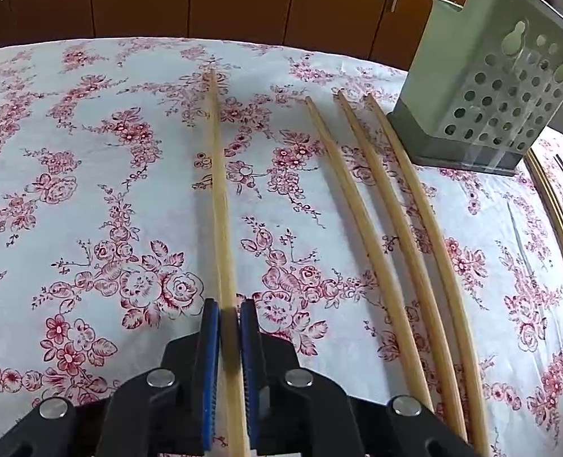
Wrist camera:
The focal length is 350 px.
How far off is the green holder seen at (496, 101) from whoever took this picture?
185 millimeters or so.
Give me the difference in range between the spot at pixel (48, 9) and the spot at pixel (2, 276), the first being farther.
Just about 786 millimeters.
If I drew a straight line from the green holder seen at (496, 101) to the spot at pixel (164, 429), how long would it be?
241 millimeters or so.
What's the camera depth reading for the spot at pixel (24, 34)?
I'd estimate 935 millimeters.
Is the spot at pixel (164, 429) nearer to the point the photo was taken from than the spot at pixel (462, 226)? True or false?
True.
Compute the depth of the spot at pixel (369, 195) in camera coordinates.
About 186 millimeters from the camera.
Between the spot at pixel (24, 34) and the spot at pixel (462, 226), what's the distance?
Estimated: 1539 millimeters.
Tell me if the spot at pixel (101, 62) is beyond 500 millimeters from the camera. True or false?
False.
